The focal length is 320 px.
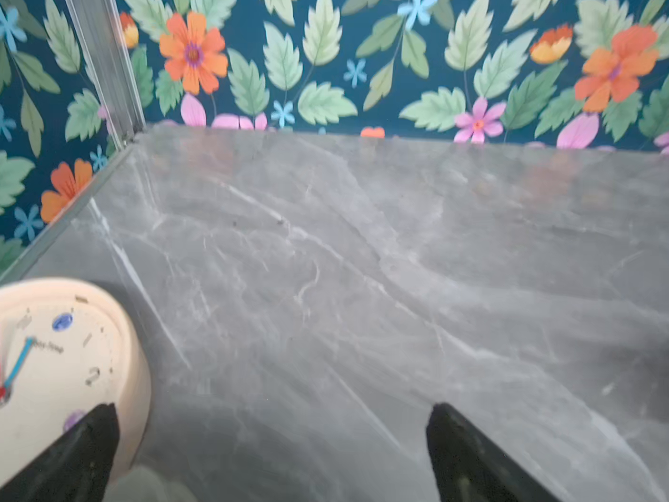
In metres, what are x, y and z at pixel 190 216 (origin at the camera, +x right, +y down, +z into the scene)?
(-0.137, -0.030, 0.283)

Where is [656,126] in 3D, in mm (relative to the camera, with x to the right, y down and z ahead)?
(385, -144, 461)

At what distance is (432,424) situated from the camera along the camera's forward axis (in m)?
0.10

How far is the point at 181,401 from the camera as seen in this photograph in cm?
17.4

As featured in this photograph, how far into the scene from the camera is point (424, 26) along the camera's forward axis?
0.39m

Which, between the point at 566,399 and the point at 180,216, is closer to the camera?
the point at 566,399

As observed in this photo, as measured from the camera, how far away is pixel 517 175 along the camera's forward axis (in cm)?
39.7

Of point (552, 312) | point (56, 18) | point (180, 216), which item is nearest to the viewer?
point (552, 312)

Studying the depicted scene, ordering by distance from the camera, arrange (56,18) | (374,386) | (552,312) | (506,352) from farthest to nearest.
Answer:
(56,18)
(552,312)
(506,352)
(374,386)

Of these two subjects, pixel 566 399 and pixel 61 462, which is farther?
pixel 566 399

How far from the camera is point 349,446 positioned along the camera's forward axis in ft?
0.57

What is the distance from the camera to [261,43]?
386 millimetres

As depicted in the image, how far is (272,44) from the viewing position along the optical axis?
0.39m

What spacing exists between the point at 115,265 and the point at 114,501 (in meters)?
0.15

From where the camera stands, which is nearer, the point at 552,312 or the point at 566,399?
the point at 566,399

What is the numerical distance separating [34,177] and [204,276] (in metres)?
0.26

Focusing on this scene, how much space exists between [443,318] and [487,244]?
0.318ft

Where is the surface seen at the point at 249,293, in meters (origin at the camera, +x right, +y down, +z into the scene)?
(-0.064, 0.030, 0.231)

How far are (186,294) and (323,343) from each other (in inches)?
4.12

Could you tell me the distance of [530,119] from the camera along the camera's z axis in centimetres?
45.6

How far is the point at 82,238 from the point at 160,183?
96 millimetres

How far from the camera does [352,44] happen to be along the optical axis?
0.39m

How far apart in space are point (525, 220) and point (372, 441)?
0.827 ft
